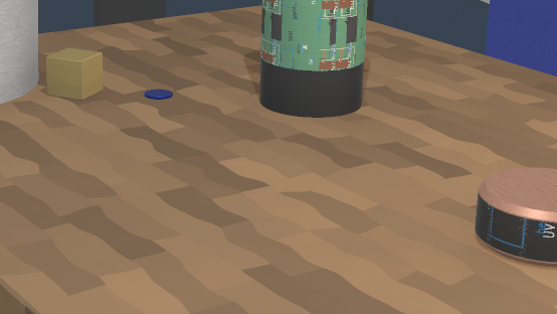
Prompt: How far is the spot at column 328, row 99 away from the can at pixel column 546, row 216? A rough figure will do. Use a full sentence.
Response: The can at pixel column 546, row 216 lies at a distance from the spot at column 328, row 99 of about 0.31 metres.

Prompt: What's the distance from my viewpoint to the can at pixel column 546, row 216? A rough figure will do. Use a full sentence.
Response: The z-distance from the camera to the can at pixel column 546, row 216 is 0.69 metres.

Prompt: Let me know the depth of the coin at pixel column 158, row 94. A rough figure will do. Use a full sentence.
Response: The z-distance from the camera to the coin at pixel column 158, row 94 is 1.00 metres.

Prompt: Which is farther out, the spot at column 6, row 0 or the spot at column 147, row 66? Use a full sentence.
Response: Between the spot at column 6, row 0 and the spot at column 147, row 66, the more distant from the lens is the spot at column 147, row 66.

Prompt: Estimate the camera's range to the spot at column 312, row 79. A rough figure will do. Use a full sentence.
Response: The picture puts the spot at column 312, row 79 at a depth of 0.95 metres.

